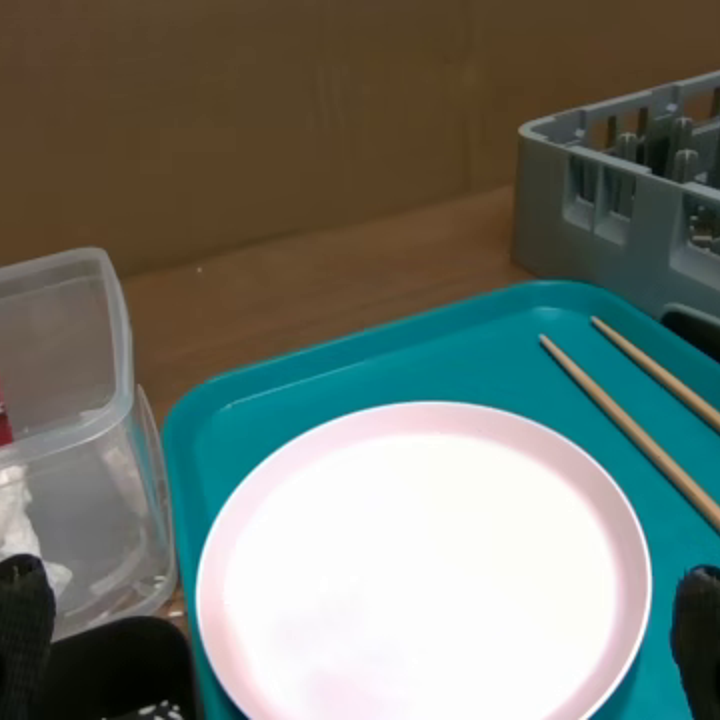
Tell me the along-axis distance from the gripper's tips to the plate near column 425, row 587. In m, please. Answer: 0.136
With respect to the gripper, is the plate near column 425, row 587 located on the left or on the right? Answer: right
